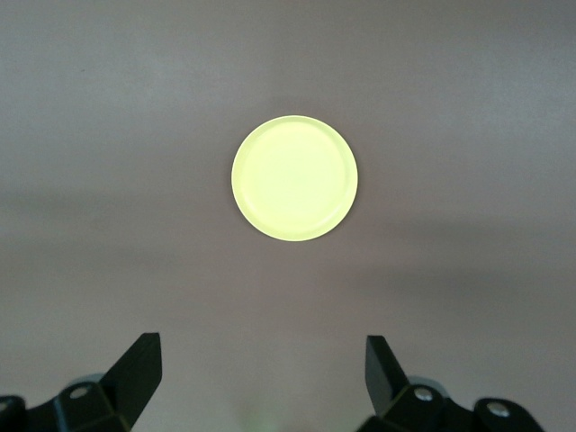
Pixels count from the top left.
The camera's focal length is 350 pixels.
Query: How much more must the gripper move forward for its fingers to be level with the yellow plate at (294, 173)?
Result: 374 millimetres
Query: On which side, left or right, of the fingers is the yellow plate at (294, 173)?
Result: right
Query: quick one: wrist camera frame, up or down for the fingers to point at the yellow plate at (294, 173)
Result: up
